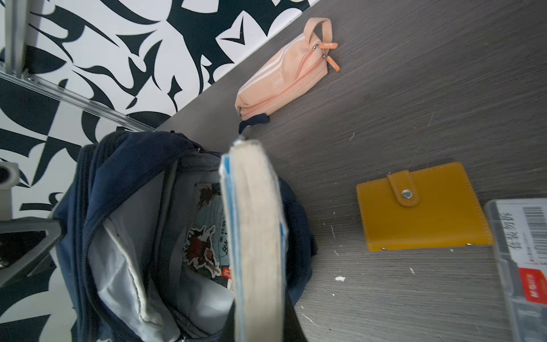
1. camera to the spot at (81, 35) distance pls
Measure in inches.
20.5
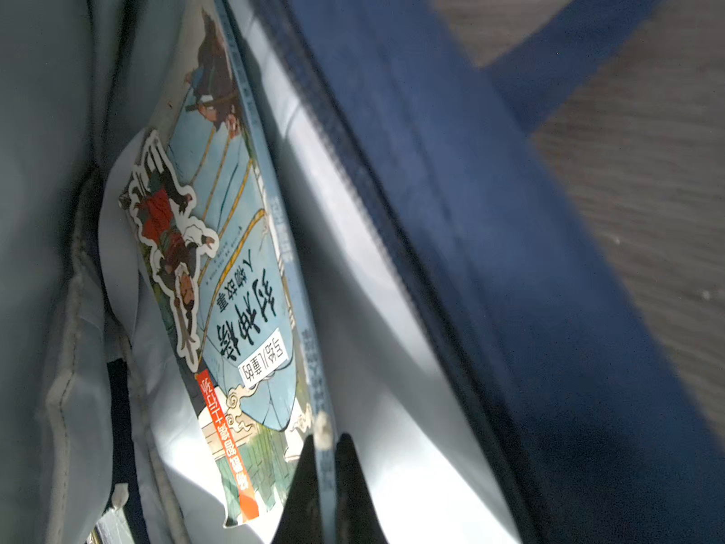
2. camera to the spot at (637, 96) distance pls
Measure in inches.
3.8
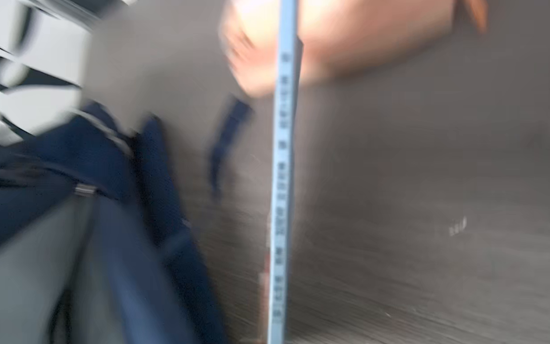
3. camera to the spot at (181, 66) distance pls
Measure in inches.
17.9
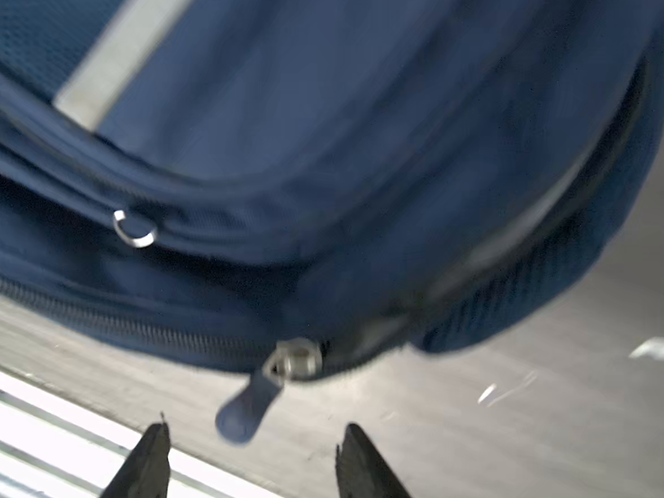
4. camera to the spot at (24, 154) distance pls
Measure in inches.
3.2
